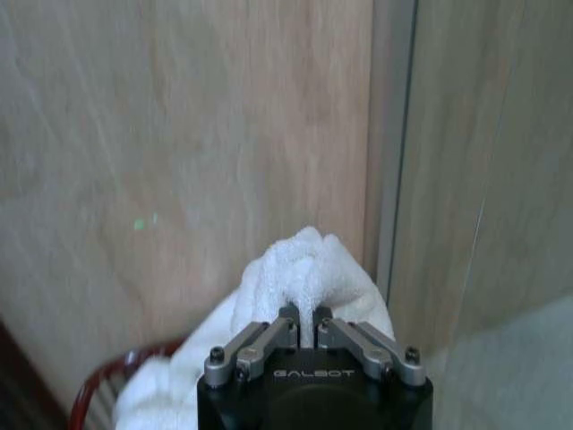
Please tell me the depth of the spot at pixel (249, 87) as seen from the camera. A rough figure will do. 34 centimetres
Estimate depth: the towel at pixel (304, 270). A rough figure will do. 21 centimetres
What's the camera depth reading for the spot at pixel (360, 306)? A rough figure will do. 21 centimetres
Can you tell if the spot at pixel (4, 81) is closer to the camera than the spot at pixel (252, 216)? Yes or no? yes
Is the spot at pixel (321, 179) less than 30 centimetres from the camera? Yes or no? no
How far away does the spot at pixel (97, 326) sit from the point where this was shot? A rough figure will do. 41 centimetres
